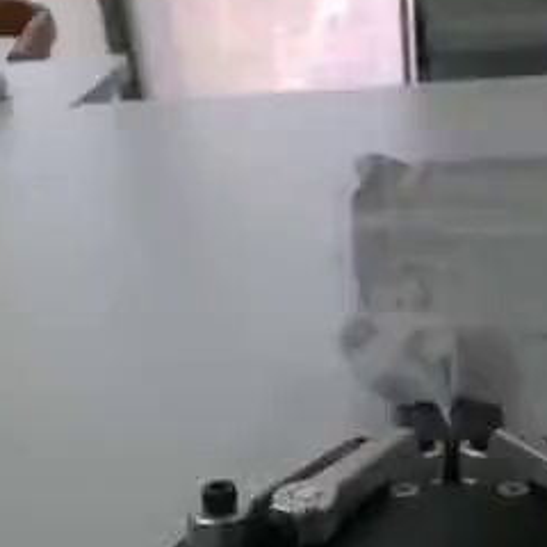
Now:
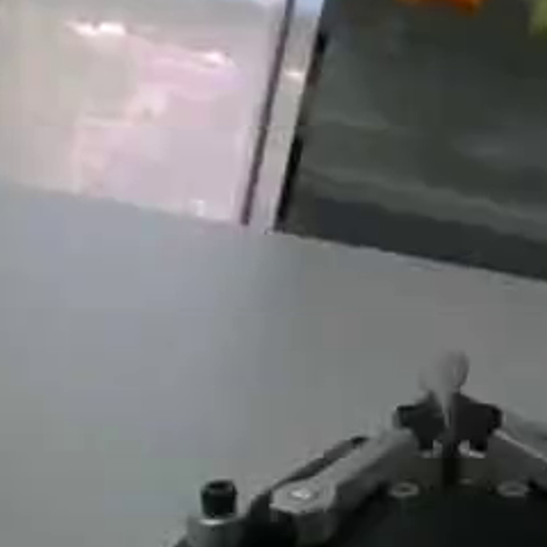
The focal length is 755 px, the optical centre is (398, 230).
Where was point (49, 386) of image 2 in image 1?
[218, 216]
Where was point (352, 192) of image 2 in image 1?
[487, 39]
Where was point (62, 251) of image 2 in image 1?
[223, 137]
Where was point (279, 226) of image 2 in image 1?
[425, 86]
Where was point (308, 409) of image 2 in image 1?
[392, 200]
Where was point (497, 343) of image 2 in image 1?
out of view
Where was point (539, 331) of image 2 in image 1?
out of view
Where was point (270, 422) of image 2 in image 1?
[362, 212]
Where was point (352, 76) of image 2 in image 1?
out of view
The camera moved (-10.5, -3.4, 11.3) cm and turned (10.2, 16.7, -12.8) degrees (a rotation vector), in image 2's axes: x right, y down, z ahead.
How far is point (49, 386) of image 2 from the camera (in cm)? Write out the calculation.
Match in image 1: (218, 216)
Lens distortion: small
With the camera's turn undone = (218, 216) rotated by (-10.2, -16.7, 12.8) degrees = (-48, 286)
Disparity in y = 286 − 386 = -100 px
Pixels from centre = 286 − 230 = 56 px
Depth = (focal length × move down − pixels from centre × move ahead) / disparity = (755 × (-3.4) − 56 × 11.3) / (-100) = (-2567 − 632.8) / (-100) = -3199.8 / (-100) = 32.0 cm
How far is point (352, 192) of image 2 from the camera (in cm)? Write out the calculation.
Match in image 1: (487, 39)
Lens distortion: small
With the camera's turn undone = (487, 39) rotated by (-10.2, -16.7, 12.8) degrees = (292, 176)
Disparity in x = 292 − 352 = -60 px
Pixels from centre = 292 − 398 = -106 px
Depth = (focal length × move right − pixels from centre × move ahead) / disparity = (755 × (-10.5) − (-106) × 11.3) / (-60) = (-7927.5 − (-1197.8)) / (-60) = -6729.7 / (-60) = 112.2 cm
